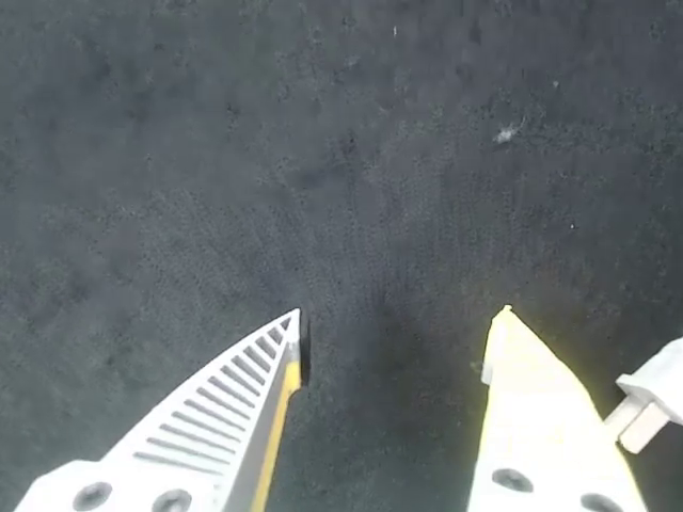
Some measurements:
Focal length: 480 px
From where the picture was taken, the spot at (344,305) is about sixteen centimetres away.
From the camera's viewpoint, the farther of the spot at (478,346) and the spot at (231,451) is the spot at (478,346).
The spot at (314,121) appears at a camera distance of seventeen centimetres.
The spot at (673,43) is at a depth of seventeen centimetres.
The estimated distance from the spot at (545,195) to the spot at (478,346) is six centimetres.
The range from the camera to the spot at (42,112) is eighteen centimetres.
